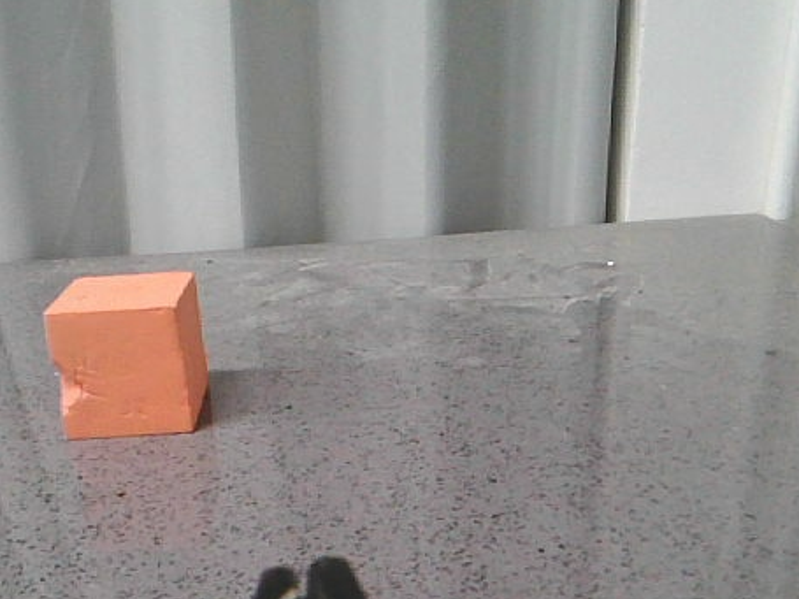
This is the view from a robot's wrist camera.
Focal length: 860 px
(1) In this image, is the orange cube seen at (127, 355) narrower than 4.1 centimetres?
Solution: no
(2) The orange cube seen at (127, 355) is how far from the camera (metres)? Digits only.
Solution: 0.385
